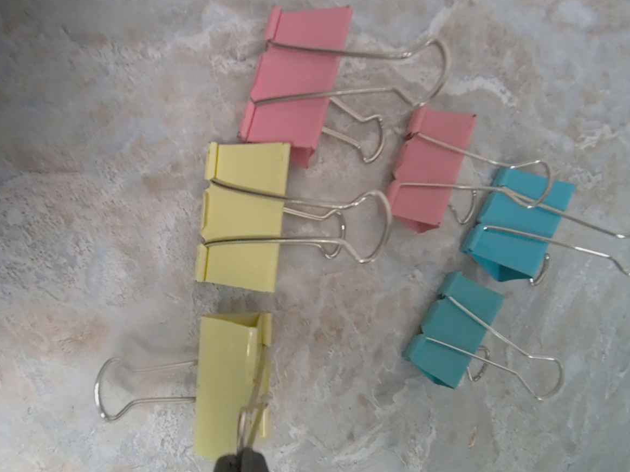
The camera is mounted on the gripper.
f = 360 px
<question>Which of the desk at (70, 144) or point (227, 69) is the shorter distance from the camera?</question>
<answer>desk at (70, 144)</answer>
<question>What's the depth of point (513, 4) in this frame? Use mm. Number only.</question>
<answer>231</answer>
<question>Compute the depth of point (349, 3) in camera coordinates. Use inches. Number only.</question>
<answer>6.9</answer>
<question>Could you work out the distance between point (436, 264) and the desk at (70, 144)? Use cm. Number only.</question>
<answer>18.0</answer>
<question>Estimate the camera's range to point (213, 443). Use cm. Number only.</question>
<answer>12.8</answer>
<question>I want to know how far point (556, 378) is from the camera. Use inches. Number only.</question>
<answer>10.6</answer>
